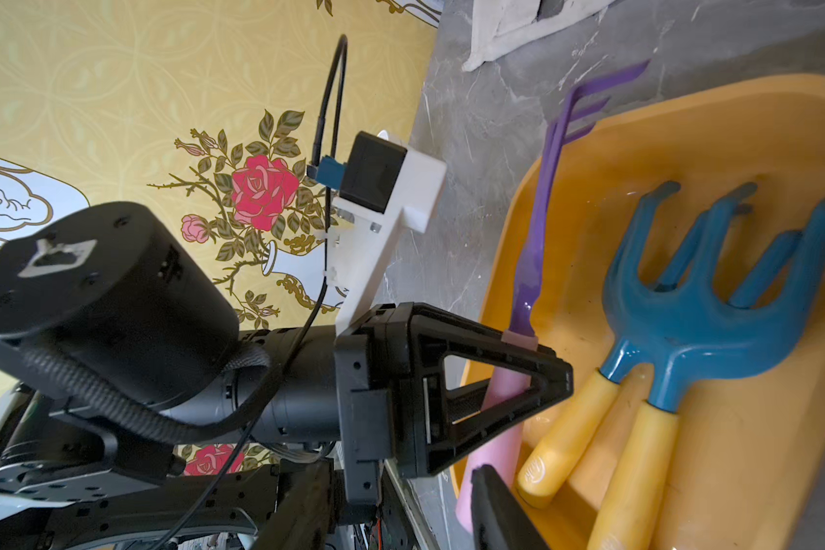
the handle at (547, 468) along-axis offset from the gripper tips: 0.087 m.
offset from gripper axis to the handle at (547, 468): Right by 0.102 m; down by 0.108 m.
